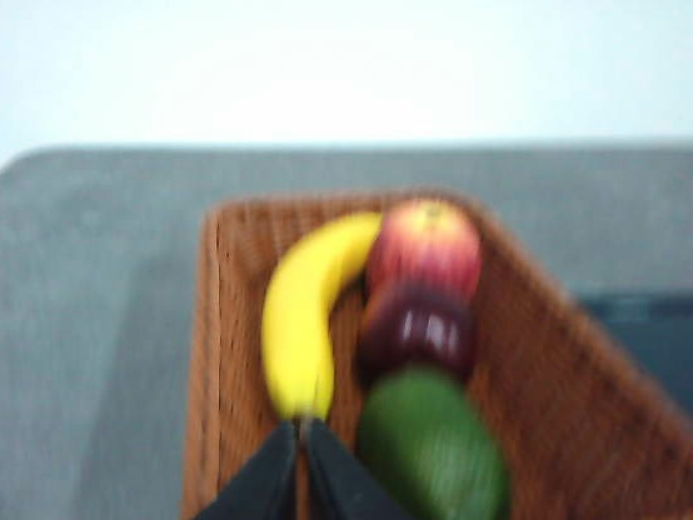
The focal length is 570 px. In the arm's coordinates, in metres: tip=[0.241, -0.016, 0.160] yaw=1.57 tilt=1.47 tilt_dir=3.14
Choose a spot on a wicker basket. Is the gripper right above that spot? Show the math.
Wicker basket: pixel (594, 440)
Where the gripper would land: below the picture
Error right in the picture ≈ 0.128 m
Error up in the picture ≈ 0.099 m
Picture right, in the arm's axes = (cos(yaw), sin(yaw)) = (cos(1.57), sin(1.57)) = (0.001, 1.000)
Picture up, in the arm's axes = (-sin(yaw), cos(yaw)) = (-1.000, 0.001)
Move = error right × picture right + error up × picture up = 0.128 × (0.001, 1.000) + 0.099 × (-1.000, 0.001) = (-0.099, 0.128) m
New position = tip + move = (0.241, -0.016) + (-0.099, 0.128) = (0.142, 0.112) m
Length of the move = √((-0.099)² + 0.128²) = 0.162 m
Lined up (within 0.02 m)? 0.162 ≥ 0.02, so no
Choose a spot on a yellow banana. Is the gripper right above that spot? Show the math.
Yellow banana: pixel (310, 275)
Where the gripper would land: below the picture
Error right in the picture ≈ 0.005 m
Error up in the picture ≈ 0.217 m
Picture right, in the arm's axes = (cos(yaw), sin(yaw)) = (cos(1.57), sin(1.57)) = (0.001, 1.000)
Picture up, in the arm's axes = (-sin(yaw), cos(yaw)) = (-1.000, 0.001)
Move = error right × picture right + error up × picture up = 0.005 × (0.001, 1.000) + 0.217 × (-1.000, 0.001) = (-0.217, 0.005) m
New position = tip + move = (0.241, -0.016) + (-0.217, 0.005) = (0.024, -0.011) m
Length of the move = √((-0.217)² + 0.005²) = 0.217 m
Lined up (within 0.02 m)? 0.217 ≥ 0.02, so no
